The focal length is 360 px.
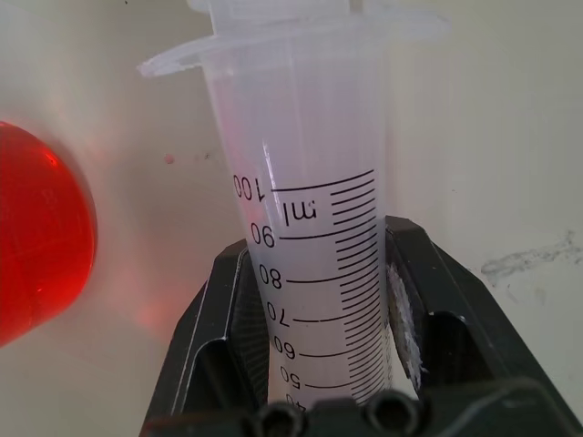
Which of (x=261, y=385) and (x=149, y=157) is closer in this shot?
(x=261, y=385)

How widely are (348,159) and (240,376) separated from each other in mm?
44

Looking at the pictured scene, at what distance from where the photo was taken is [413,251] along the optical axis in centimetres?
7.2

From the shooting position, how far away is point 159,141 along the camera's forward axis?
0.101m

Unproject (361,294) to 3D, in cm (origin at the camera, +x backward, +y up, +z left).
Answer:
(-7.7, -1.6, -1.6)

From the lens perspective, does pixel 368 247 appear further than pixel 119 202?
No

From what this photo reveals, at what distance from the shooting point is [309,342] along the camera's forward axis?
0.262ft

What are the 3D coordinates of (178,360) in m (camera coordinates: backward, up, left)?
(-0.060, -0.024, 0.018)

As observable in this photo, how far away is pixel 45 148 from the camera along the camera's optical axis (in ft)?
0.371

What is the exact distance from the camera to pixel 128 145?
0.344ft

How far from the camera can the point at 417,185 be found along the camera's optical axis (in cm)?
9.6

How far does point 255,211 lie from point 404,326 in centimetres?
3.8

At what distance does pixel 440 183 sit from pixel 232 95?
6.1 centimetres

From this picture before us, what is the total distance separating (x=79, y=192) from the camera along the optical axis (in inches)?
4.57

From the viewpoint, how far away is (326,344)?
0.262ft

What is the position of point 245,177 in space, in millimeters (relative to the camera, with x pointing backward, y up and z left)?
(-70, 8, 8)

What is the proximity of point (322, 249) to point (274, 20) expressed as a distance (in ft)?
0.141

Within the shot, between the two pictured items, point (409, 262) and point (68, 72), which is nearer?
point (409, 262)

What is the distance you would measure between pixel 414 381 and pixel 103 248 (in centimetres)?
9.8

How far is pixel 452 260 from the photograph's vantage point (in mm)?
70

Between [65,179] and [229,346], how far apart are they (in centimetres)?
8.6
